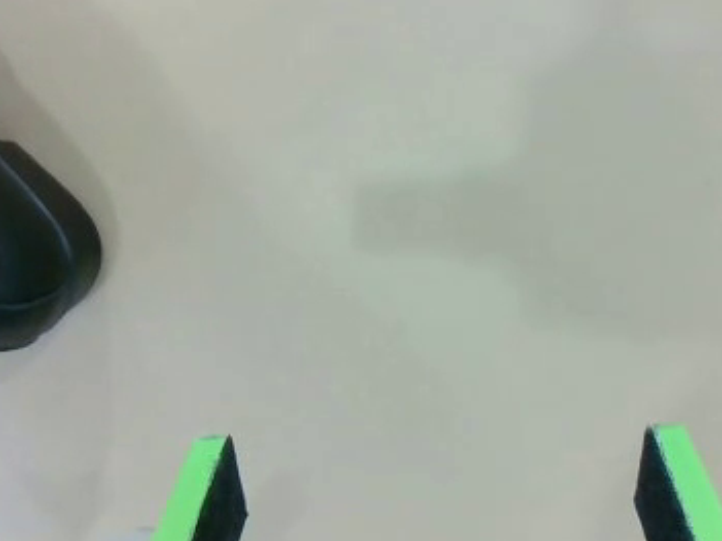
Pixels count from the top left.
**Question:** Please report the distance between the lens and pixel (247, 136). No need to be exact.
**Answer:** 31 centimetres

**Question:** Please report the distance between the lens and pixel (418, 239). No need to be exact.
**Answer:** 30 centimetres

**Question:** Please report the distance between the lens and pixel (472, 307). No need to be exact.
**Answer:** 31 centimetres

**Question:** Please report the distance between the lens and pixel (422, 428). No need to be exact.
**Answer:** 33 centimetres

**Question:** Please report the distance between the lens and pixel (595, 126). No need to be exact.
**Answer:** 28 centimetres

